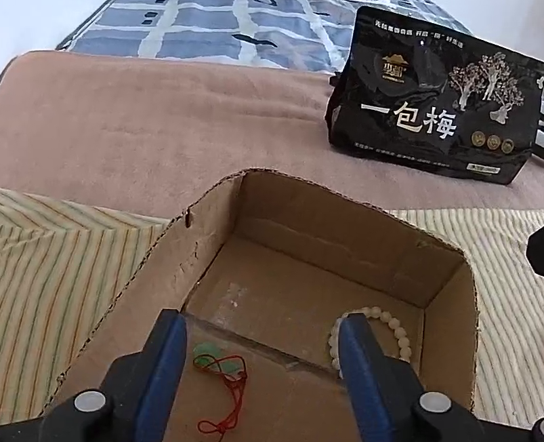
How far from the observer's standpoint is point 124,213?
301 mm

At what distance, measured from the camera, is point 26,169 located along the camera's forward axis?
321 mm

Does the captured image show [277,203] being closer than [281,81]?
Yes

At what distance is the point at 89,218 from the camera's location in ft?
0.951

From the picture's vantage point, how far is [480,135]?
0.407 metres

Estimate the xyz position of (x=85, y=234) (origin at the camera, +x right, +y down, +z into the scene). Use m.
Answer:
(-0.134, 0.010, 0.280)

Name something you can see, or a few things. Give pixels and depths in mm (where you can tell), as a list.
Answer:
- open brown cardboard box (450, 304): 248 mm
- red cord (222, 366)

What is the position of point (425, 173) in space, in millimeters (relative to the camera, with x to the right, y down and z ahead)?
(165, -50, 428)

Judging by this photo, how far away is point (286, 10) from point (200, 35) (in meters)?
0.277

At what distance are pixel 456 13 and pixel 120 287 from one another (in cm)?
179.3

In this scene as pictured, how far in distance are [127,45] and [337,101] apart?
1.160 ft

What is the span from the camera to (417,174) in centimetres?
42.2

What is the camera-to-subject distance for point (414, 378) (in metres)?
0.085

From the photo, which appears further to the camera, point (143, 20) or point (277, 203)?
point (143, 20)

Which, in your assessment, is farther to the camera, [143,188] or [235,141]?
[235,141]

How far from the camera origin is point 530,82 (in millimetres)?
384

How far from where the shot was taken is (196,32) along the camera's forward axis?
0.646 meters

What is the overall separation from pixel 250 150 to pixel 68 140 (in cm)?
17.7
